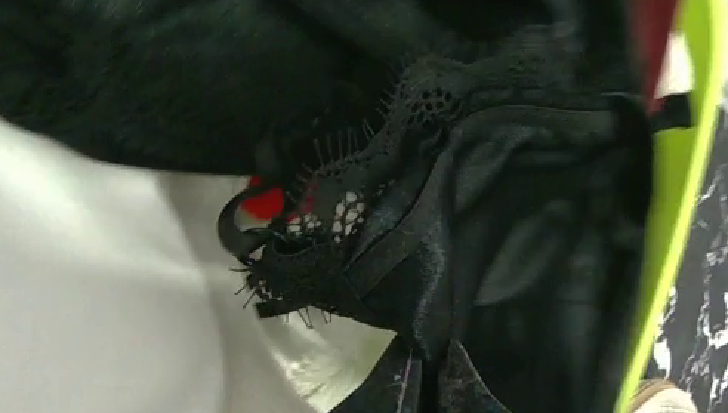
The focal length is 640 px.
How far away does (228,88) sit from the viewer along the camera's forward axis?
20.4cm

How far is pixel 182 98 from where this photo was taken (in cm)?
20.3

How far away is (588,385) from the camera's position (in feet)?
0.576

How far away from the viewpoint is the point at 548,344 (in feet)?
0.578

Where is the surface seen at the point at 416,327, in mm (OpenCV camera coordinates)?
(11, 26, 133)

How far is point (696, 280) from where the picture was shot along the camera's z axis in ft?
1.366

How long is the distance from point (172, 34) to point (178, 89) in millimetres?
15

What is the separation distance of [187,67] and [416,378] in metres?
0.130

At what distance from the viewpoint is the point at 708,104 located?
0.262m

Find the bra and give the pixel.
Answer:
[444,191]

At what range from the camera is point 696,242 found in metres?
0.411

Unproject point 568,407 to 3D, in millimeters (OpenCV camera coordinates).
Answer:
(59, 58, 174)

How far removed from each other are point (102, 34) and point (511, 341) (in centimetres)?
14.5

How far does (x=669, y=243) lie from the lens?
25.6 cm
